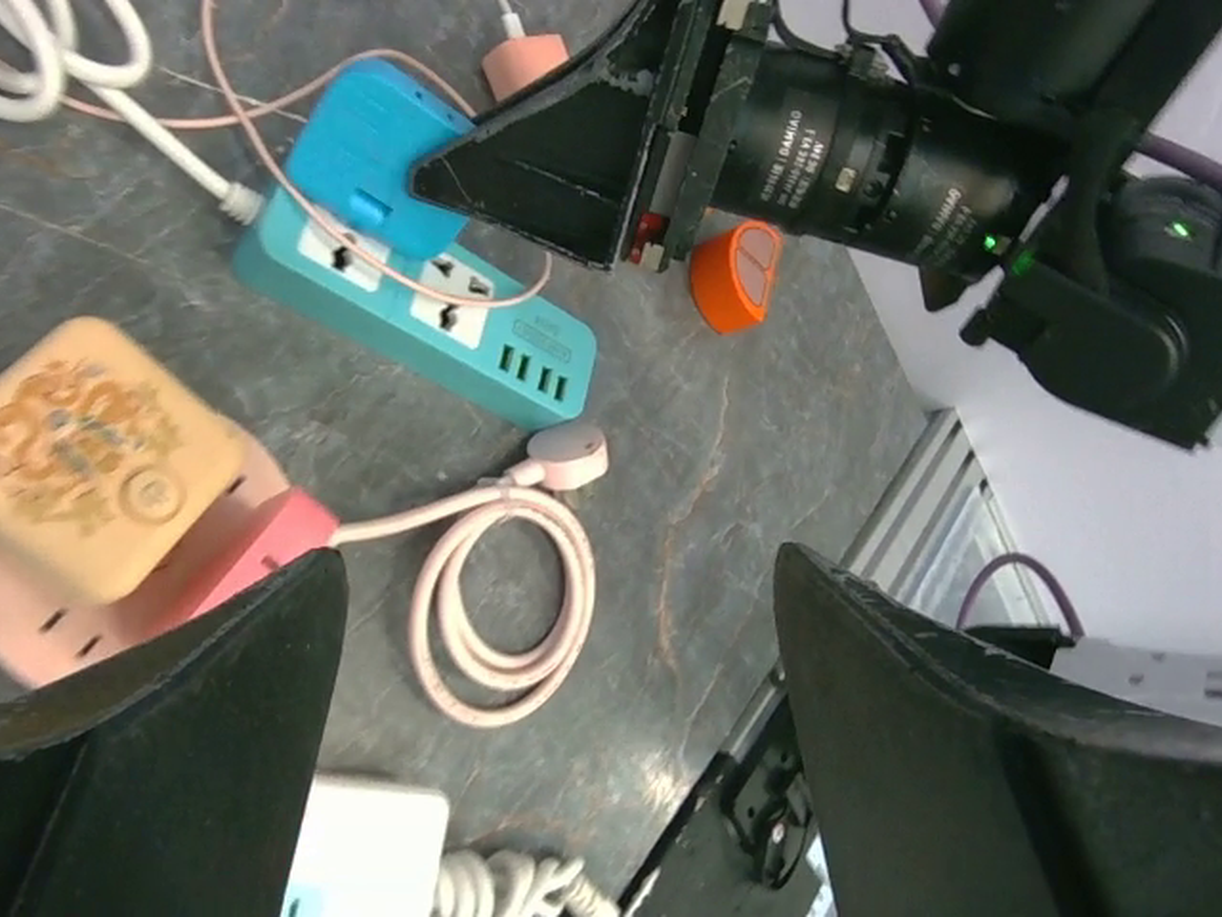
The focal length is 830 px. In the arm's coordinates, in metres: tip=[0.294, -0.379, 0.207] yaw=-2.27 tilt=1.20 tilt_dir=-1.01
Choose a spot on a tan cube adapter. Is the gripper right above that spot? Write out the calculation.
Tan cube adapter: pixel (73, 469)
Spot straight below the gripper: (223, 602)
Error right in the image: about -0.064 m
Error up in the image: about 0.028 m
Image right, in the arm's axes = (cos(yaw), sin(yaw)) = (cos(-2.27), sin(-2.27)) = (-0.644, -0.765)
Image up, in the arm's axes = (-sin(yaw), cos(yaw)) = (0.765, -0.644)
Move = error right * image right + error up * image up = -0.064 * (-0.644, -0.765) + 0.028 * (0.765, -0.644) = (0.063, 0.031) m
Goal = tip + move = (0.294, -0.379) + (0.063, 0.031) = (0.357, -0.348) m
Distance to move = sqrt(0.063^2 + 0.031^2) = 0.070 m
Lined up (within 0.02 m)? 0.070 >= 0.02, so no
